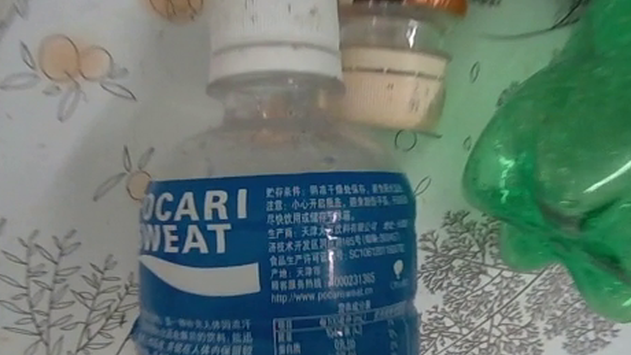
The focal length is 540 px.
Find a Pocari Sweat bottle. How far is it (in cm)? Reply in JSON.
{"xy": [276, 331], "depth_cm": 10.1}
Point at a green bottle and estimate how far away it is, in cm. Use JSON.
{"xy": [622, 169], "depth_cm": 10.7}
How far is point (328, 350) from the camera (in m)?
0.103
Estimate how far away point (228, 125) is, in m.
0.117
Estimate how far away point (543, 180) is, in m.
0.113
